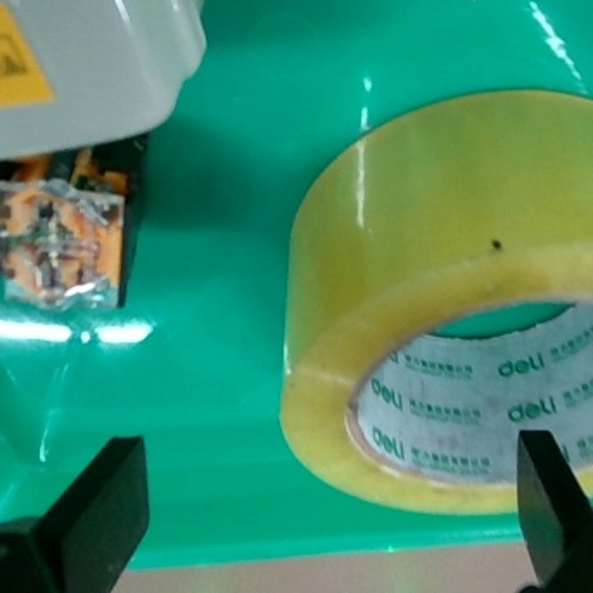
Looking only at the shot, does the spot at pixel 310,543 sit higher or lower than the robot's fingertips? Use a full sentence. The spot at pixel 310,543 is lower in the shot.
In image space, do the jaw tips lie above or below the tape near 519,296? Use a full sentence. In the photo, the jaw tips are below the tape near 519,296.
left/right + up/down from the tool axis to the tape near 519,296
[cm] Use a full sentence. The end effector points straight at the tape near 519,296 after shifting 3.9 centimetres right and 4.5 centimetres up.
